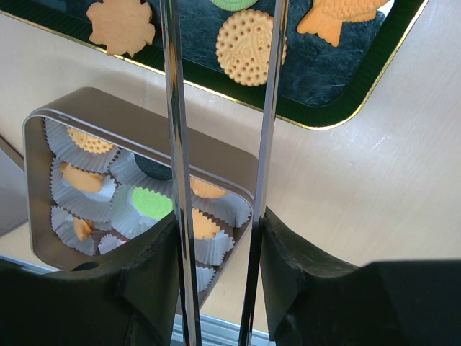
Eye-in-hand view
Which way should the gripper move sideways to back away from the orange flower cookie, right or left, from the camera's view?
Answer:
right
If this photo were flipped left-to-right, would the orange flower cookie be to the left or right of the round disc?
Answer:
right
